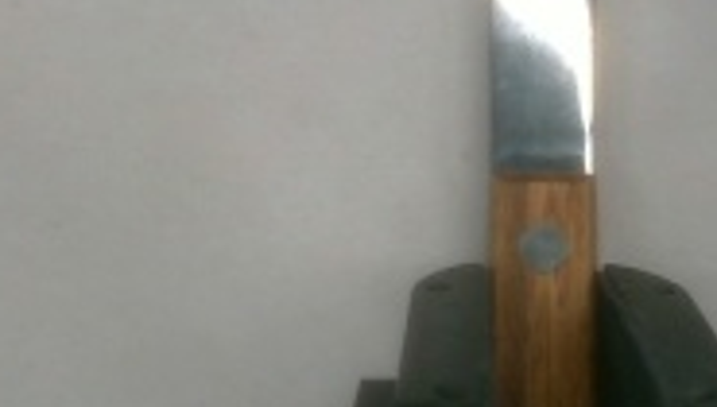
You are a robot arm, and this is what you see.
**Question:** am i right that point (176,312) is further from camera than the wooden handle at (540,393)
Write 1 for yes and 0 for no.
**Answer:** 1

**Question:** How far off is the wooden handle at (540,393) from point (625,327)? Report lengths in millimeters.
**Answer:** 12

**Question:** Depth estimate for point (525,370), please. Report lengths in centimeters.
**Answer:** 8.4

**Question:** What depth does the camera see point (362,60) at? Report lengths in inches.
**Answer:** 4.8

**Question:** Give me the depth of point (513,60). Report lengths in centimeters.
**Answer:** 9.3

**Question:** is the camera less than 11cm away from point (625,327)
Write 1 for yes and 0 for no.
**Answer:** 1

